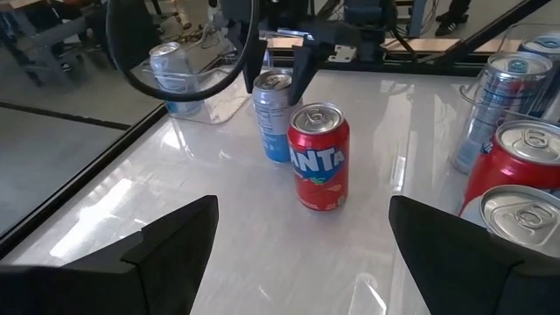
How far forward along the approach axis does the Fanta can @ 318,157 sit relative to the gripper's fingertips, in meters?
0.168 m
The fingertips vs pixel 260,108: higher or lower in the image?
Lower
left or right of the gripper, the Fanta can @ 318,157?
Right
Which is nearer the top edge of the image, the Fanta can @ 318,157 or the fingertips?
The Fanta can @ 318,157
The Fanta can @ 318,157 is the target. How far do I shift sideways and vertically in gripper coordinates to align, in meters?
Right 0.026 m, down 0.038 m
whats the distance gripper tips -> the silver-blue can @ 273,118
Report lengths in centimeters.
27.5 cm
